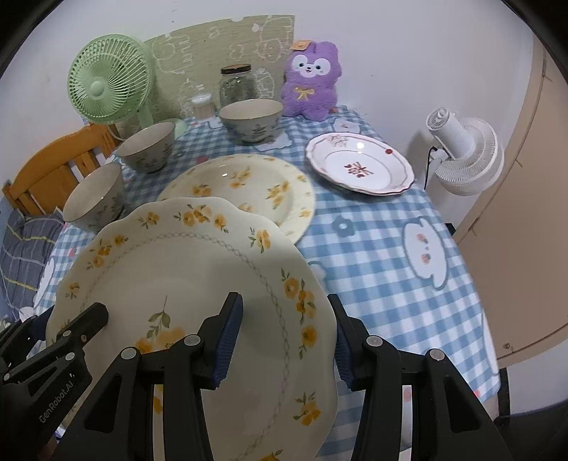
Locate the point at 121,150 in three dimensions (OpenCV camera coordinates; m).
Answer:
(-0.309, -0.177, 0.306)

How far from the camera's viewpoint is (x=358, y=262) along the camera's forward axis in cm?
23.3

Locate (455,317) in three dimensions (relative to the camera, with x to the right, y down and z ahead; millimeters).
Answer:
(202, 86, 184)

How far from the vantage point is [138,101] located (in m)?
0.297

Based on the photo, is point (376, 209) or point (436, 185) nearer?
point (376, 209)

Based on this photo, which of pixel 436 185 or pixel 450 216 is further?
pixel 450 216

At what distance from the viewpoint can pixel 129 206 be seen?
0.302 m

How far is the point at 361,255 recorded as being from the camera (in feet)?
0.783

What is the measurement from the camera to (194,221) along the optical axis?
146mm

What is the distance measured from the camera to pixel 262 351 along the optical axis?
0.357 ft

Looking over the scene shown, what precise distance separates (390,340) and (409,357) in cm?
13.5

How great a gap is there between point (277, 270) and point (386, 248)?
178 millimetres

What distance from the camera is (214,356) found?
7.0 centimetres

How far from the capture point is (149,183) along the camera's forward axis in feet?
1.103

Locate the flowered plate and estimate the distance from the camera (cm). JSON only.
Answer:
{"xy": [248, 183], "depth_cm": 30.0}

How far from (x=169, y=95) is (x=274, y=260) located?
24.22 inches

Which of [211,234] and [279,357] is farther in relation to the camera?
[211,234]

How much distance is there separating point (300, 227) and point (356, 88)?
0.547 m
